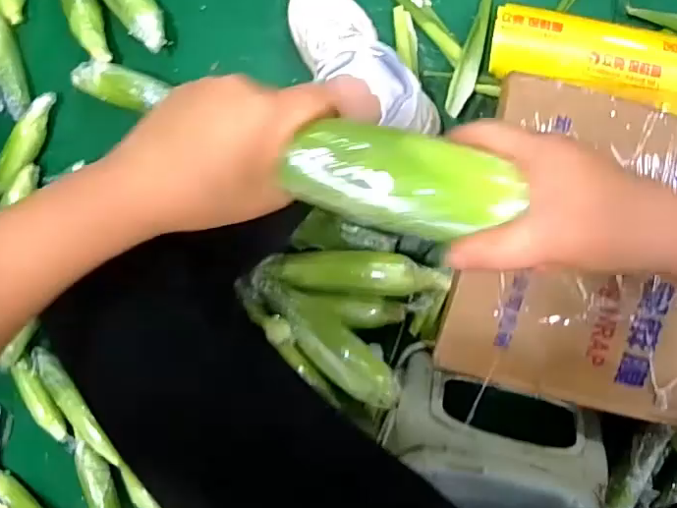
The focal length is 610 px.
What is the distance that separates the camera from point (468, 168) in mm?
319

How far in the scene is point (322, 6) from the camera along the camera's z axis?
72.5cm

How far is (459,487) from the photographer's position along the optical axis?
506mm

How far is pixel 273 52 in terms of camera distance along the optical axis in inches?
32.16

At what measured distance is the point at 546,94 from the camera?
1.806ft

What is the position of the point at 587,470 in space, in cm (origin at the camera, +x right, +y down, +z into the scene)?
(24.3, 22.4, 54.1)

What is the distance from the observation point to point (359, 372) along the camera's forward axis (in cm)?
69.0

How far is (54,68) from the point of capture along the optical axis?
3.014 ft

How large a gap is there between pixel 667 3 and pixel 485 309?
0.508 metres

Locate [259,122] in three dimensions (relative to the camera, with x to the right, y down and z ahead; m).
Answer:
(-0.043, -0.070, 0.317)

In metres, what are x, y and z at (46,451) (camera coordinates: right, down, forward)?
(-0.542, 0.390, 1.004)

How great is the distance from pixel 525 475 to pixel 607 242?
1.040ft

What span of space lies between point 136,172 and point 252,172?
0.208ft

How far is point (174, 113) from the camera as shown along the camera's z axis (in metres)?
0.307

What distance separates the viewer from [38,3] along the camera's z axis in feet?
3.009
